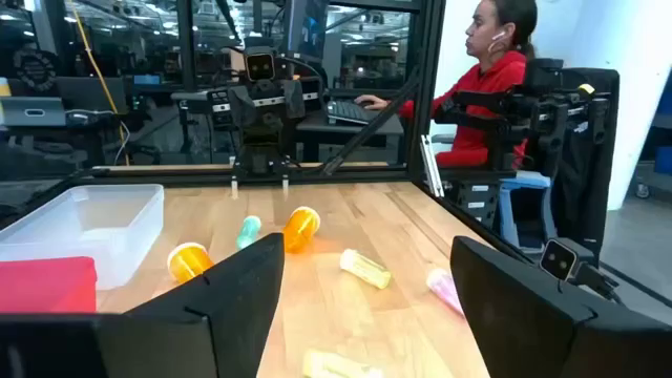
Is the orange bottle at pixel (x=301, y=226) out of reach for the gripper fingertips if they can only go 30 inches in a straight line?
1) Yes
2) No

2)

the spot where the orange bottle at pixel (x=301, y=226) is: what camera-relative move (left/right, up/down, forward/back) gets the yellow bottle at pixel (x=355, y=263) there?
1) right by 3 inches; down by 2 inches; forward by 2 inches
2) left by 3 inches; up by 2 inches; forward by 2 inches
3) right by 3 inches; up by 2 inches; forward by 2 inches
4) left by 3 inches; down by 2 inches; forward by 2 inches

2)

